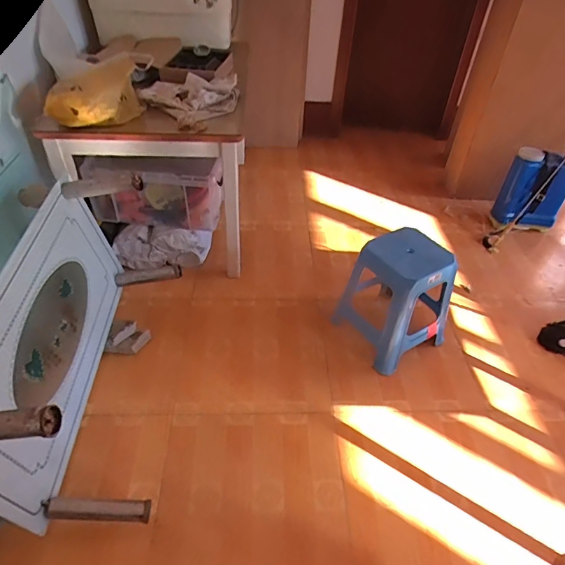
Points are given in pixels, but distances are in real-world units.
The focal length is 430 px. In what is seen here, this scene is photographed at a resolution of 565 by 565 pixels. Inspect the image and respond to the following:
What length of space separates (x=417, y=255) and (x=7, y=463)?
139.1 cm

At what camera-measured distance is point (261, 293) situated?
1979 millimetres

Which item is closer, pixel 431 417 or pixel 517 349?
pixel 431 417

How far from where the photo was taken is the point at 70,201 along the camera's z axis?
1.475m

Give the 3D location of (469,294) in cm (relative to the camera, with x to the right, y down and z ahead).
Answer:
(90.0, 5.9, 206.9)

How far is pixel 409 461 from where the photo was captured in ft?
4.790

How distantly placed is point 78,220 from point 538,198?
94.98 inches

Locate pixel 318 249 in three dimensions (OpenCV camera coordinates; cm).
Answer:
(18.4, -16.6, 220.2)

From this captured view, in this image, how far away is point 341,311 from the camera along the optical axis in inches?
72.86

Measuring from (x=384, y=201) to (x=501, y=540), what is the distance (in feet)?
5.593

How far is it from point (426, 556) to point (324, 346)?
78.5 cm

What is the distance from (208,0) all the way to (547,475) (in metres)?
2.342

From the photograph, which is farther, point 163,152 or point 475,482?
point 163,152

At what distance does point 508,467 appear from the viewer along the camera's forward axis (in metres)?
1.468

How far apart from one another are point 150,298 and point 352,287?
2.950 feet

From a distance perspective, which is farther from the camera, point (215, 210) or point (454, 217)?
point (454, 217)

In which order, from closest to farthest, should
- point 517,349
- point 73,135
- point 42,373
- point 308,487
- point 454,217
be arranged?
point 42,373
point 308,487
point 73,135
point 517,349
point 454,217

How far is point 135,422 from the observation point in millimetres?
1514

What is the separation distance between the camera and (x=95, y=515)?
1.234 m

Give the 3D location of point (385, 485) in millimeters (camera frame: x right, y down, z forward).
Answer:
(337, 663, 1403)

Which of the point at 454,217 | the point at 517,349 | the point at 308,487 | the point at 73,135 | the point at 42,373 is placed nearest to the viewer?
the point at 42,373

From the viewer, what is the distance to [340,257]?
2229mm

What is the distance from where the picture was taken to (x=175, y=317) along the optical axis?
6.123 feet
